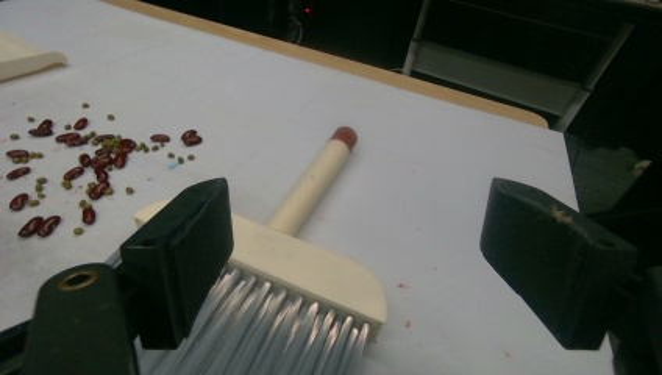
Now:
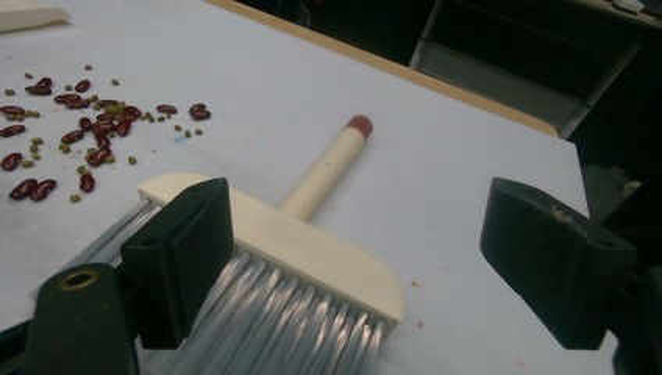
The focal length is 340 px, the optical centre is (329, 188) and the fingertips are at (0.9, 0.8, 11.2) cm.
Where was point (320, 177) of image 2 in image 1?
[305, 191]
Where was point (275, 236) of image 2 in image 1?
[263, 251]
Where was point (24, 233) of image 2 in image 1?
[33, 267]
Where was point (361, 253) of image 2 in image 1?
[346, 261]
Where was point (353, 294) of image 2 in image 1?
[339, 301]
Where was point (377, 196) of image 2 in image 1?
[364, 204]
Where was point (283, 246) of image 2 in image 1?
[271, 260]
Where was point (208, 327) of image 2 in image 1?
[206, 336]
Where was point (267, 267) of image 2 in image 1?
[257, 281]
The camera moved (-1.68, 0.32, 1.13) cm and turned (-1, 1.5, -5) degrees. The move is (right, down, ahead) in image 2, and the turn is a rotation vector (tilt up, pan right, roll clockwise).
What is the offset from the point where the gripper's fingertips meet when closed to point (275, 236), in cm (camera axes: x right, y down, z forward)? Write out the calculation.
In image 1: (263, 251)
Lens distortion: small
With the camera's turn undone = (263, 251) rotated by (1, -1.5, 5) degrees = (249, 239)
Disparity in x = 249 - 275 = -26 px
Pixels from centre = 249 - 329 = -80 px
Depth = (focal length × move right - pixels from centre × move ahead) / disparity = (340 × (-1.68) - (-80) × 1.13) / (-26) = (-571.2 - (-90.4)) / (-26) = -480.8 / (-26) = 18.5 cm
Right of the camera = (x - centre x) × depth / focal length = (275 - 329) × 18.5 / 340 = -2.9 cm
Down from the camera = (y - centre y) × depth / focal length = (236 - 188) × 18.5 / 340 = 2.6 cm
From the fingertips = (right, down, depth) - fingertips = (-2.9, 2.6, 18.5) - (0.9, 0.8, 11.2) = (-3.8, 1.8, 7.3) cm
Between the fingers? no
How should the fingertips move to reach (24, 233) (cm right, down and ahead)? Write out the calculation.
In image 1: (33, 267)
Lens distortion: small
With the camera's turn undone = (33, 267) rotated by (1, -1.5, 5) degrees = (12, 236)
Disparity in x = 12 - 24 = -12 px
Pixels from centre = 12 - 329 = -317 px
Depth = (focal length × move right - pixels from centre × move ahead) / disparity = (340 × (-1.68) - (-317) × 1.13) / (-12) = (-571.2 - (-358.21)) / (-12) = -212.99 / (-12) = 17.7 cm
Right of the camera ≈ -16.1 cm
Down from the camera ≈ 2.4 cm
From the fingertips = (right, down, depth) - fingertips = (-16.1, 2.4, 17.7) - (0.9, 0.8, 11.2) = (-17.0, 1.6, 6.5) cm
Between the fingers? no
